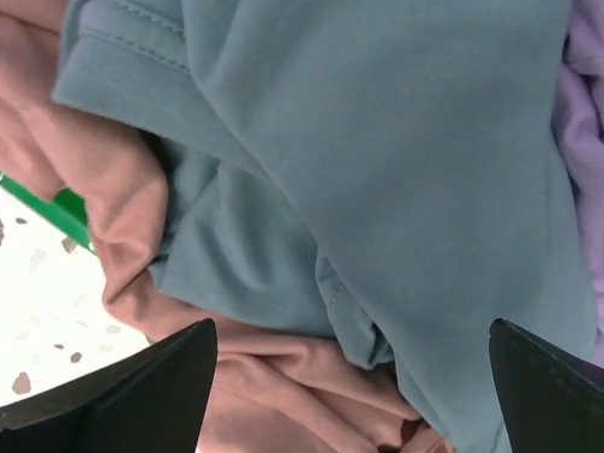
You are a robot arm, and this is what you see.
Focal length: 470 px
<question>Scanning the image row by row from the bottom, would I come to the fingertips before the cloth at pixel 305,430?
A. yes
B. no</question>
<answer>B.</answer>
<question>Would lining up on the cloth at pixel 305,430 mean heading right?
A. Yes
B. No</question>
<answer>B.</answer>
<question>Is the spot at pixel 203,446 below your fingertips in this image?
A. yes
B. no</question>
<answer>A.</answer>
